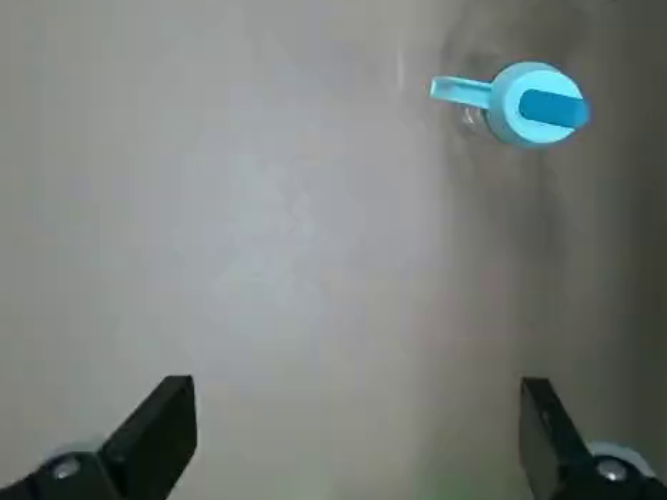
| hand lateral shift for the light blue cap seen at <532, 105> (meters; use signs: + is left) | -0.106 |
| TCP vertical move in camera frame for the light blue cap seen at <532, 105> | up |
| forward reach from the gripper tips to the light blue cap seen at <532, 105> (meters) | 0.262 |
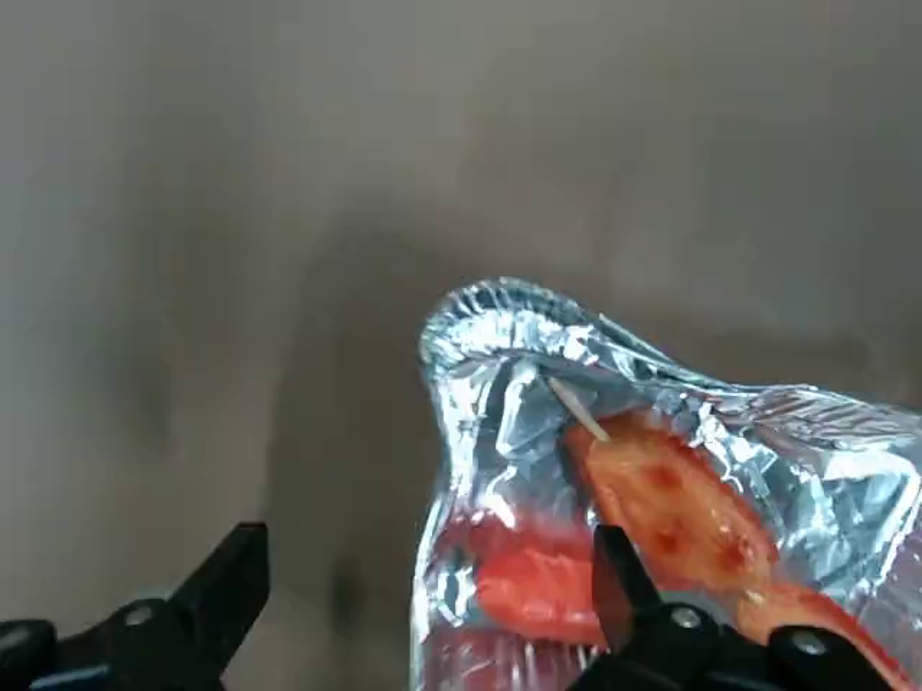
| hand lateral shift for the food seen at <677, 504> (meters; positive means left) | -0.065 |
| TCP vertical move in camera frame for the food seen at <677, 504> | up |
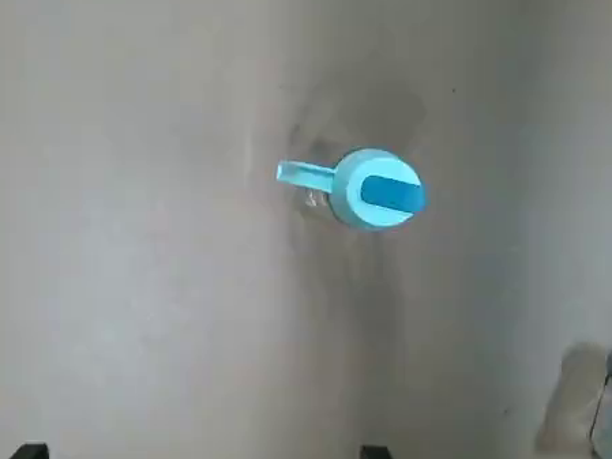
| hand lateral shift for the bottle seen at <371, 192> (meters; positive means left) | -0.107 |
| TCP vertical move in camera frame for the bottle seen at <371, 192> | up |
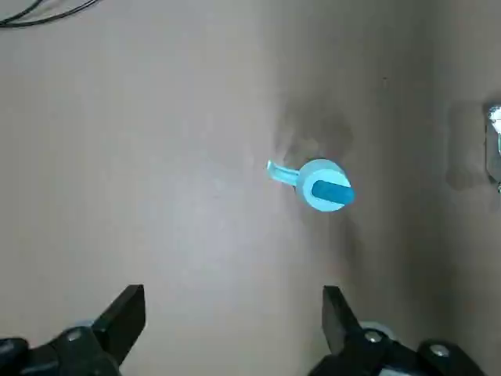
| hand lateral shift for the light blue cap seen at <326, 186> (meters; count left as positive) | -0.095 |
| TCP vertical move in camera frame for the light blue cap seen at <326, 186> | up |
